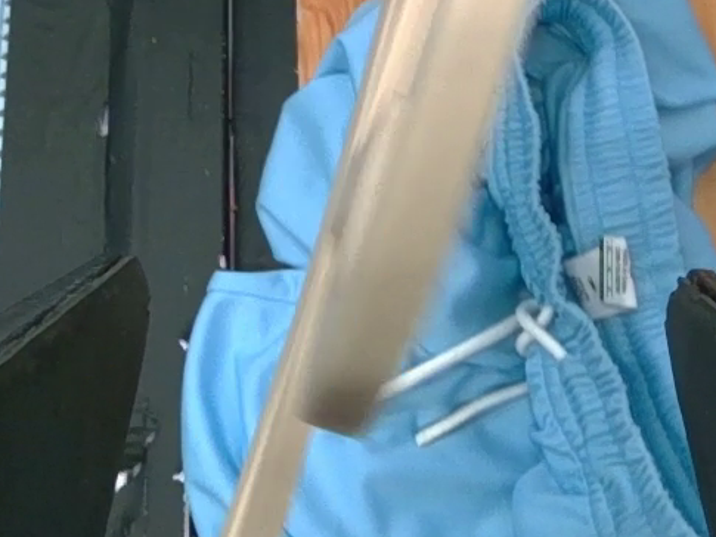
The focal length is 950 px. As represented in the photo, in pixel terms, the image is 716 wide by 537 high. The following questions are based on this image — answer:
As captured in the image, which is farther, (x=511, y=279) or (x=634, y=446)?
(x=511, y=279)

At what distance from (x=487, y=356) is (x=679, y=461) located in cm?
9.4

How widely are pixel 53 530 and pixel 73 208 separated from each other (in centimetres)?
39.7

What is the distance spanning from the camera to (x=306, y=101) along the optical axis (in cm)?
46.8

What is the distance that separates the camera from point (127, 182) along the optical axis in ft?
1.626

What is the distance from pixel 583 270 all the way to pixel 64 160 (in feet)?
0.886

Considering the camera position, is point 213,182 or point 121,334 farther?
point 213,182

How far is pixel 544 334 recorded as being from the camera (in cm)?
41.7

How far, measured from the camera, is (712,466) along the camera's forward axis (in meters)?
0.128

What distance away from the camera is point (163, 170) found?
1.629 feet

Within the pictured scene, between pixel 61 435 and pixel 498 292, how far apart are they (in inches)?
13.38

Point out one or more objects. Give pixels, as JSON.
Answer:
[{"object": "hanger", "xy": [434, 75]}]

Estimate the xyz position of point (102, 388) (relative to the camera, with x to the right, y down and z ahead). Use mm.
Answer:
(-34, 16, 132)

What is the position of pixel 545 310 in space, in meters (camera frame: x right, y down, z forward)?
(0.084, 0.018, 0.425)

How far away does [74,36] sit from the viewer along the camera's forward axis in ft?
1.674

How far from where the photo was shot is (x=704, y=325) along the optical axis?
13.0 centimetres

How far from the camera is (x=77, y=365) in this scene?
0.403ft
